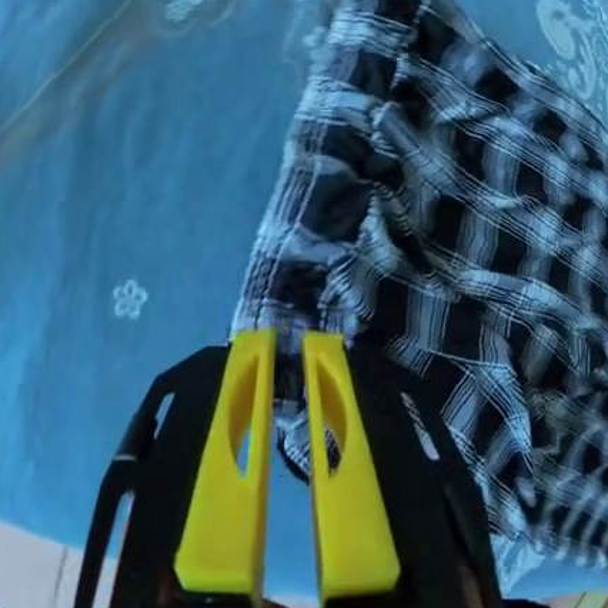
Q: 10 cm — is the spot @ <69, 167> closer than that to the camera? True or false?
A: False
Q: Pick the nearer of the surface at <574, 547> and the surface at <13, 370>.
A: Looks like the surface at <13, 370>.
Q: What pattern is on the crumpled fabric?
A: Black-and-white plaid
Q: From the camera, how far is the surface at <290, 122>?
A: I'd estimate 30.0 cm.
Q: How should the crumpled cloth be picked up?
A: Pinch an edge and lift gently
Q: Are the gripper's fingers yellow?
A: Yes, the gripper's fingers are yellow.
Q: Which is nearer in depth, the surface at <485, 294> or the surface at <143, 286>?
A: Looks like the surface at <143, 286>.
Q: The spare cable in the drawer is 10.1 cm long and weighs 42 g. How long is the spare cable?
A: The spare cable is 10.1 cm long.
